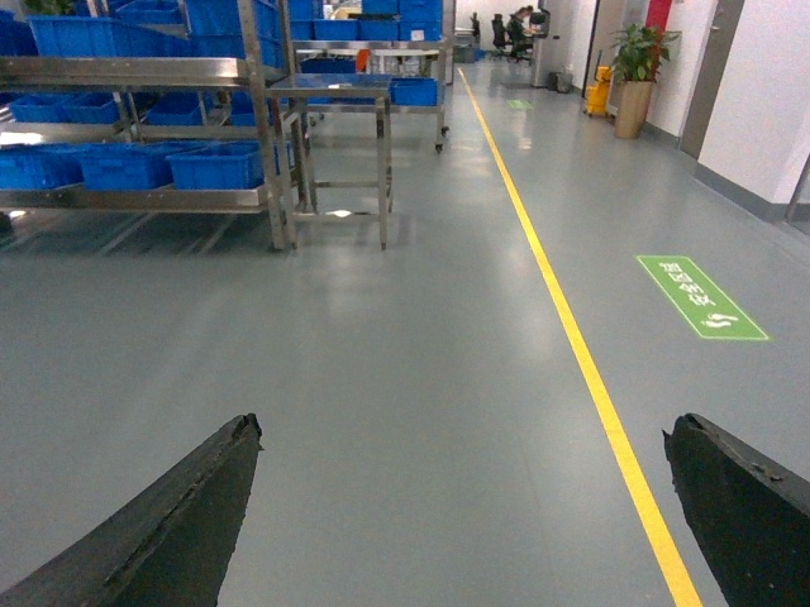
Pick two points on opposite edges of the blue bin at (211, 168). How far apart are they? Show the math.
True span ≈ 39.2 cm
Edge pixels: (172, 173), (260, 163)
Span in the image = sqrt((260 - 172)^2 + (173 - 163)^2) = 89 px
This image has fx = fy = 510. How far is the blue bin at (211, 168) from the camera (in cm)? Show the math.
Distance = focal length * true span / span in the image = 510 * 39.2 / 89 = 224.6 cm
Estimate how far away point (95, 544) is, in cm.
6.5
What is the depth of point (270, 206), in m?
2.477
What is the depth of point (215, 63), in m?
2.034
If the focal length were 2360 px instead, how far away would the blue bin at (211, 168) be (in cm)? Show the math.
Distance = focal length * true span / span in the image = 2360 * 39.2 / 89 = 1039.5 cm
